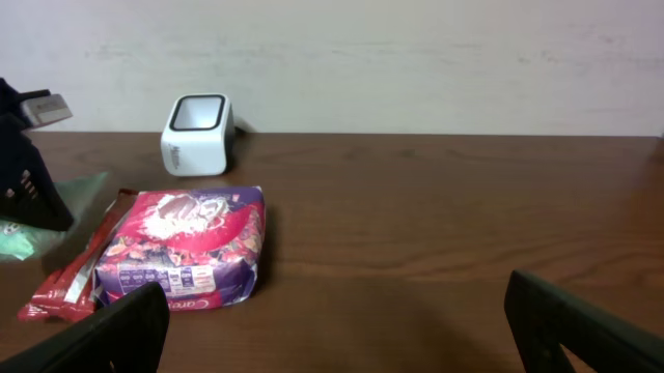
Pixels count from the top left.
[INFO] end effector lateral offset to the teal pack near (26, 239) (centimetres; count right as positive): -26.0
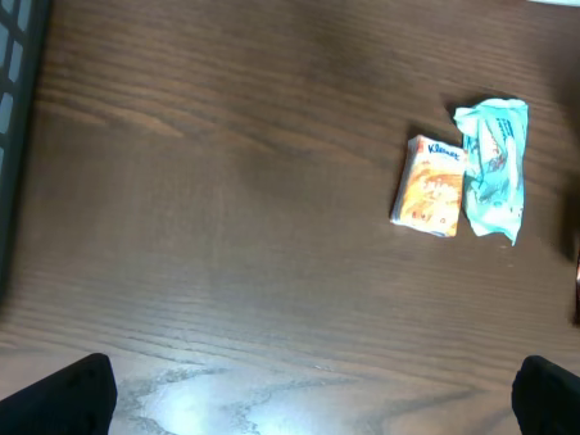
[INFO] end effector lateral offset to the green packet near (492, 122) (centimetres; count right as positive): 14.5
